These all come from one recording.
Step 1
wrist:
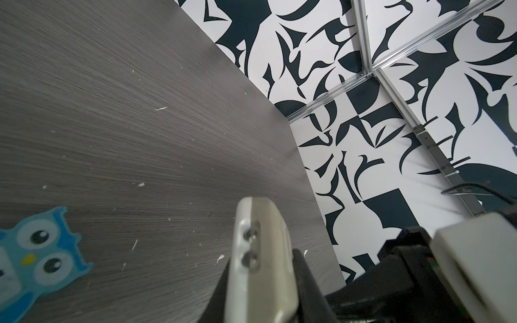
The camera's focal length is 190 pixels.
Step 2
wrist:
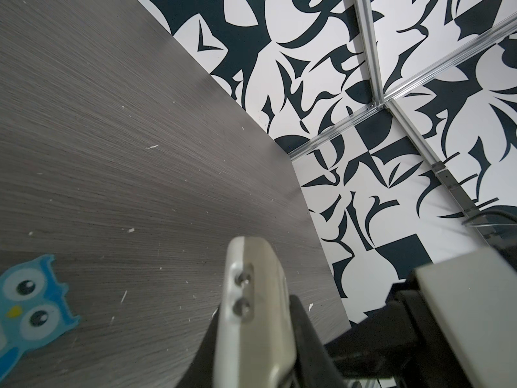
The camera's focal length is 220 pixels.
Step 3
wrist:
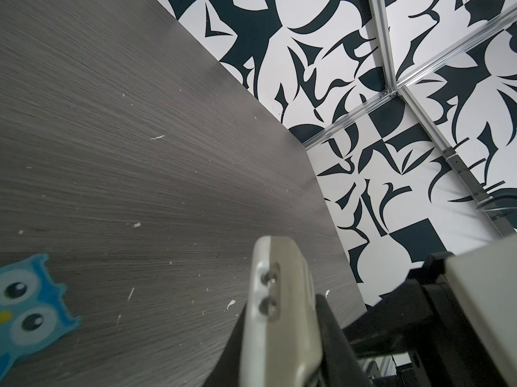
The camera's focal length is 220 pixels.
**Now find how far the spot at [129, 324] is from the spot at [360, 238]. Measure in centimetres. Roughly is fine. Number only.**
77

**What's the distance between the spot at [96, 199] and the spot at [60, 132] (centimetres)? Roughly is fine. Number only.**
6

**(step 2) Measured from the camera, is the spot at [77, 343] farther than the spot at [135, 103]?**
no

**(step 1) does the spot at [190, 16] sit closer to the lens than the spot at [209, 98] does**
no

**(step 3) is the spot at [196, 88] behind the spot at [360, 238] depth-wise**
no

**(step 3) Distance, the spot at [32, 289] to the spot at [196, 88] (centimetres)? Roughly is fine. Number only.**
36

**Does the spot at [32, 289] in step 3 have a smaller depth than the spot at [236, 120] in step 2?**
yes

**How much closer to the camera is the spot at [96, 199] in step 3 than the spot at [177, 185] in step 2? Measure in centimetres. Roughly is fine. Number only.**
9

